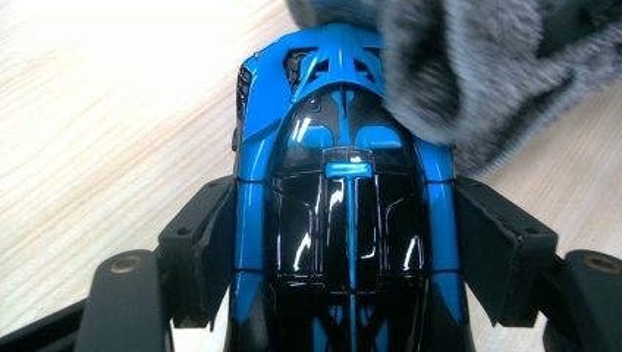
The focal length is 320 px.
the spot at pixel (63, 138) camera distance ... 0.166m.
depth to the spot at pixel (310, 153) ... 0.084m.
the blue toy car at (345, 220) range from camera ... 0.079m.
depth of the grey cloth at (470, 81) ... 0.091m.
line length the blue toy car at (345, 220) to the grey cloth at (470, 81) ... 0.055m.
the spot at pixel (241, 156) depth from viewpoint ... 0.085m.
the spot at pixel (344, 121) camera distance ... 0.086m.
